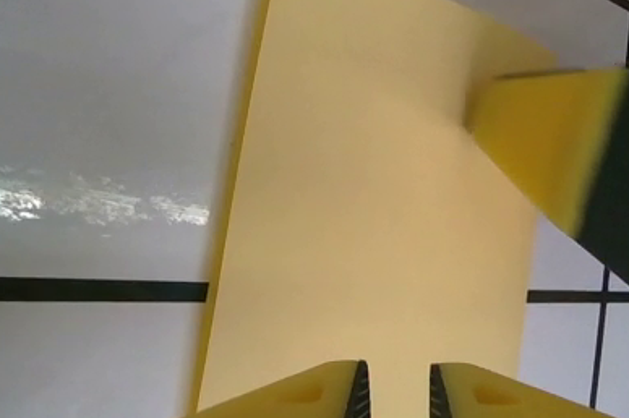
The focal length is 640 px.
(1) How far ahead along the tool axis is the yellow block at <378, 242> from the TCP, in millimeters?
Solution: Approx. 59 millimeters.
